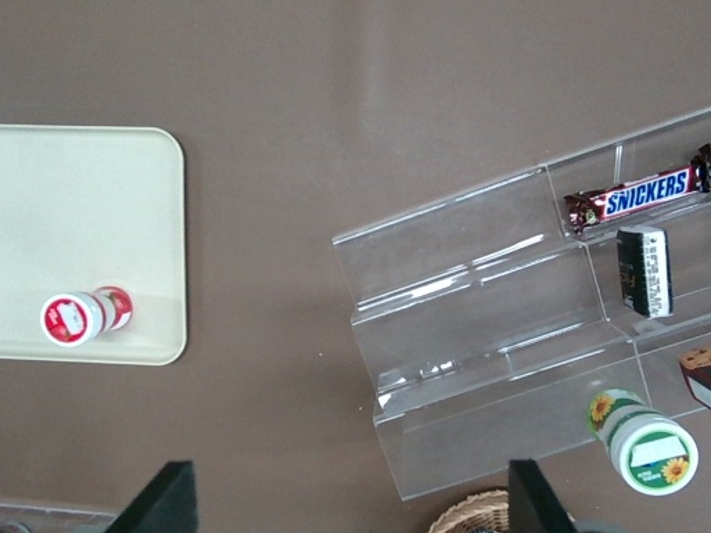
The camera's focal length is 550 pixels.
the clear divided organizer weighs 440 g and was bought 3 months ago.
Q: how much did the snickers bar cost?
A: the photo doesn't show a price for the snickers bar, so i can't tell.
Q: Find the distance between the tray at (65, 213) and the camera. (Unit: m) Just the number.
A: 0.627
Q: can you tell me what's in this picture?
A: it's a view down onto a brownish-grey surface with a pale tray holding a red and white container on the left, and a clear divided organizer on the right with a snickers bar, a small black box and other small items in or near it.
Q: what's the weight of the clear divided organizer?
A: it weighs 440 g.
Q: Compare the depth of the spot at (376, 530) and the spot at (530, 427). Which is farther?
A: spot at (376, 530)
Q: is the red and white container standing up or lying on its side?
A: it looks like it's lying on its side.
